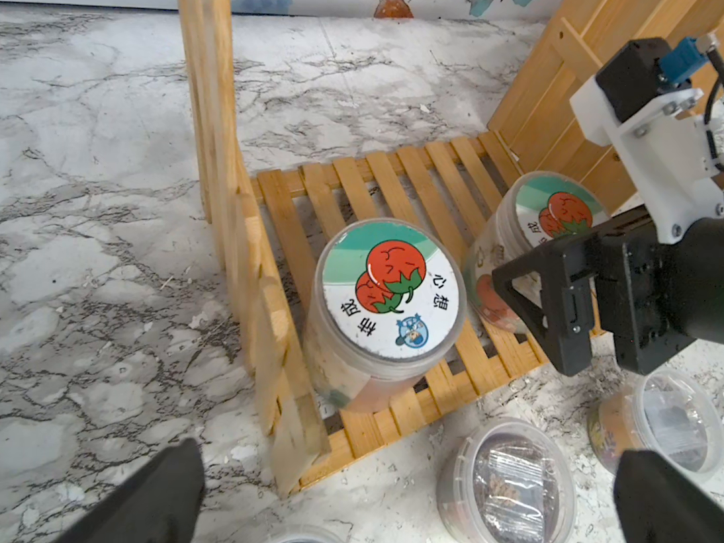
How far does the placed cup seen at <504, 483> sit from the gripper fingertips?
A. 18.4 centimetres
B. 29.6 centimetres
A

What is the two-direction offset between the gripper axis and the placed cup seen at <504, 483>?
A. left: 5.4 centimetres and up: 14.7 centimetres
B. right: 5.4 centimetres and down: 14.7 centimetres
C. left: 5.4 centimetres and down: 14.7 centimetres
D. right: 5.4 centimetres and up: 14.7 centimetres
B

